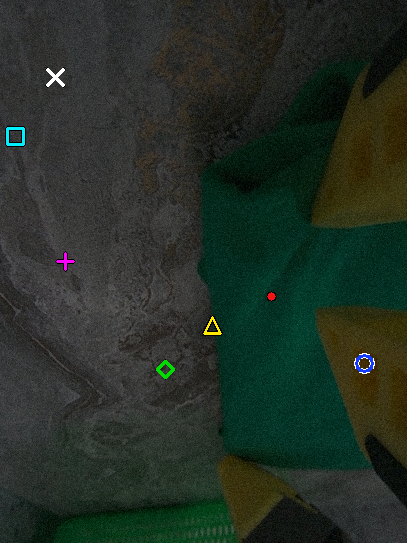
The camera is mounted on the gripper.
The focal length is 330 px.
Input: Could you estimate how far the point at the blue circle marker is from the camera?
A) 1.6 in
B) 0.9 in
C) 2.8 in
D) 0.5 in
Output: C)
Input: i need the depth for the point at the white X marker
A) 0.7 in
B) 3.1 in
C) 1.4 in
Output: B)
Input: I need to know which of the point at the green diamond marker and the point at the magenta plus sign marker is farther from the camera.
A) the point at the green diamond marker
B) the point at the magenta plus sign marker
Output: A)
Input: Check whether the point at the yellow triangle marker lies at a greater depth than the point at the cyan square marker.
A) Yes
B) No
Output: A)
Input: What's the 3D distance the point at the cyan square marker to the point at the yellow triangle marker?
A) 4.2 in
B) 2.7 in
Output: A)
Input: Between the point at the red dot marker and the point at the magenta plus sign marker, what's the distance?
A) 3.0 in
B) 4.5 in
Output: A)
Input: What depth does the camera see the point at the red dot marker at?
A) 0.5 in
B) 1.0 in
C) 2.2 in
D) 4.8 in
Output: D)
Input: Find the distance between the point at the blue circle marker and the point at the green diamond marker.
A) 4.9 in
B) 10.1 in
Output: A)
